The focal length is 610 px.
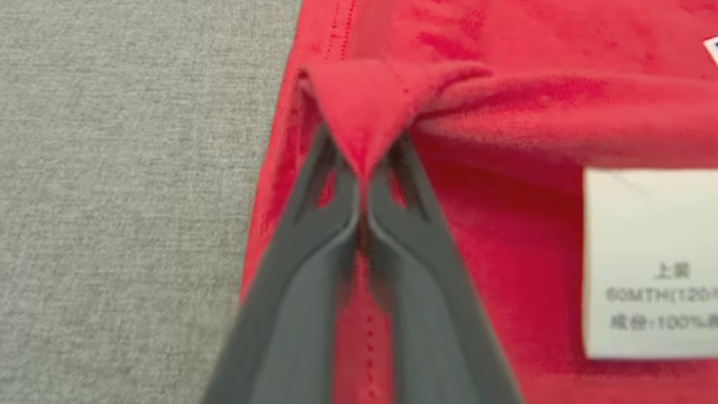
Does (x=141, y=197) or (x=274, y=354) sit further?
(x=141, y=197)

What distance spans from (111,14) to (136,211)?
0.083 metres

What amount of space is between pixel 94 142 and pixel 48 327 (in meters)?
0.052

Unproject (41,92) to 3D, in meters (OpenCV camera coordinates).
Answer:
(-0.094, -0.032, 0.173)

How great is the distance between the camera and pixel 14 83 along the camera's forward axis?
0.175 m

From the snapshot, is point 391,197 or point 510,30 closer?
point 391,197

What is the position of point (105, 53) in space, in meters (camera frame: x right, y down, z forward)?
(-0.080, -0.046, 0.183)

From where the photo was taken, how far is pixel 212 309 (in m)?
0.139

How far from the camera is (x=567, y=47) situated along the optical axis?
183 mm

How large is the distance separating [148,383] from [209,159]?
0.189ft

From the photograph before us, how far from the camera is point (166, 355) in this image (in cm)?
13.4

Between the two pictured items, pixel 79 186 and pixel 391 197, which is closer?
pixel 391 197

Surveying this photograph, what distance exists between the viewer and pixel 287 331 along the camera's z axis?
0.224ft

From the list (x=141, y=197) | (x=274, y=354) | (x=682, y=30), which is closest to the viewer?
(x=274, y=354)

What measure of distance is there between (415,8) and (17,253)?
12.3cm

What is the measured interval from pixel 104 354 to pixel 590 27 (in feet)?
0.538

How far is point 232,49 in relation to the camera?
0.610 ft

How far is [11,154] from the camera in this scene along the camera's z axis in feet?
0.525

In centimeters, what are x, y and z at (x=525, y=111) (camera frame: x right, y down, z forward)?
(3.2, -1.7, 11.4)

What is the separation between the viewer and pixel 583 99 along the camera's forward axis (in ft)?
0.375

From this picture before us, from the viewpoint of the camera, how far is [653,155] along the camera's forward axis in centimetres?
10.7

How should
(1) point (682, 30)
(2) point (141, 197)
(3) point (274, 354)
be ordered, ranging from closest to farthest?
(3) point (274, 354)
(2) point (141, 197)
(1) point (682, 30)

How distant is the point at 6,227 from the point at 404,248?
11.6 centimetres
